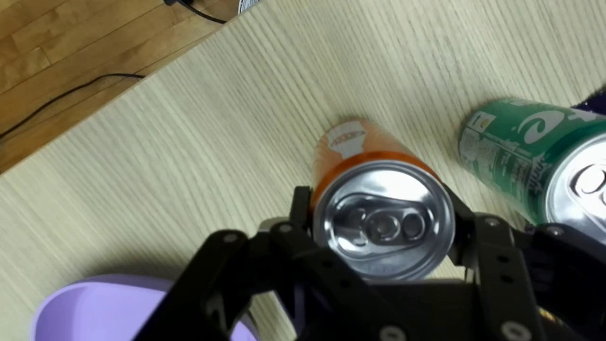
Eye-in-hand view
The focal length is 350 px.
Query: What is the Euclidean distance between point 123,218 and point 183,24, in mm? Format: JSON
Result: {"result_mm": 788}
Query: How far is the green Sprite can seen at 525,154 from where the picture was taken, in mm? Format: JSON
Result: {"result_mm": 153}
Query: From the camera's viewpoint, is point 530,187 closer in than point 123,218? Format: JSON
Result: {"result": true}
